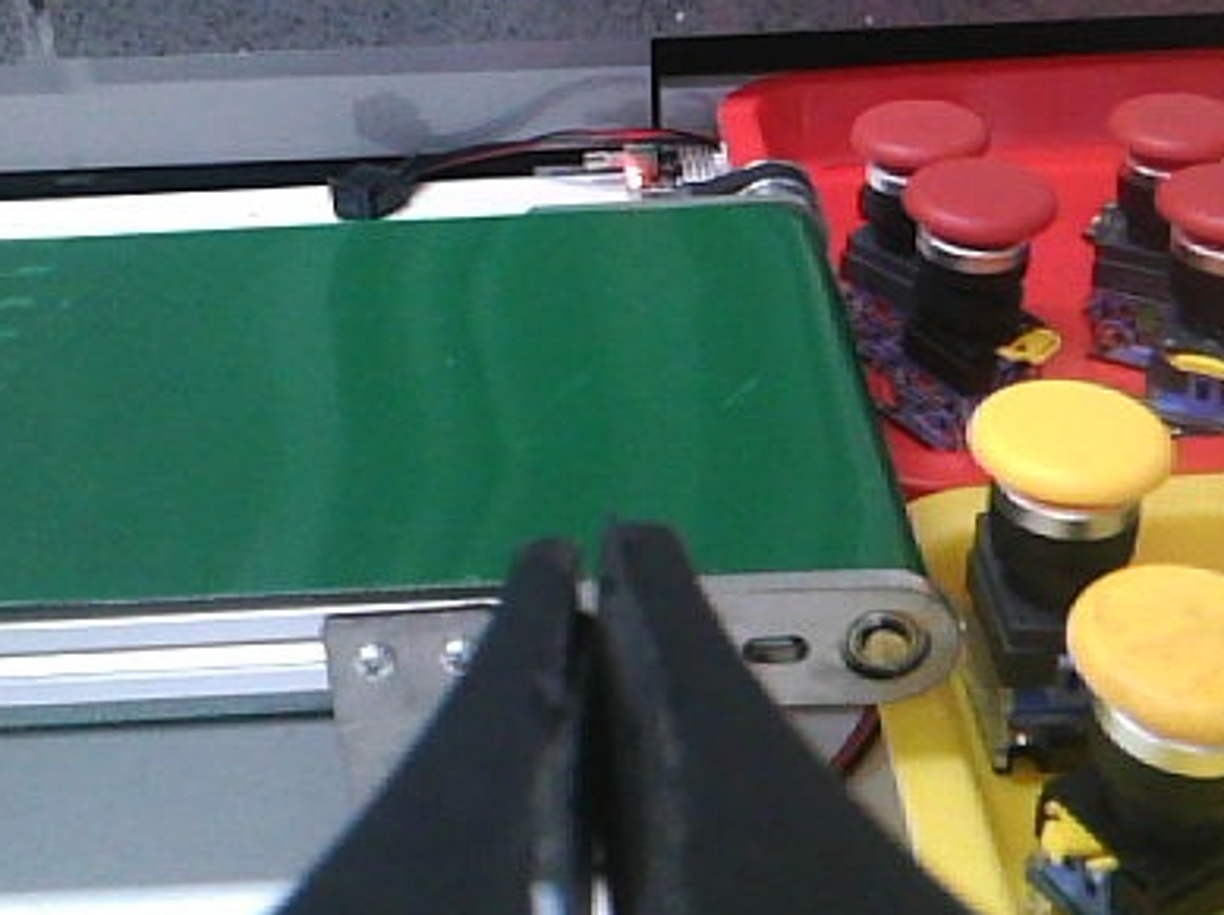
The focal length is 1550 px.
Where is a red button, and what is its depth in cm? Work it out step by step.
Pixel: (973, 202)
Edges: (904, 204), (1055, 204)
Apparent size = 1055 - 904 = 151 px
Actual size: about 3.7 cm
Depth = focal length * actual size / apparent size = 1550 * 3.7 / 151 = 38.0 cm
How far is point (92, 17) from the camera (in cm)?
55.9
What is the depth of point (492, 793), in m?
0.08
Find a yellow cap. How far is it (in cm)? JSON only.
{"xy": [1181, 646], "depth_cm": 25.2}
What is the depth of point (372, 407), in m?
0.34
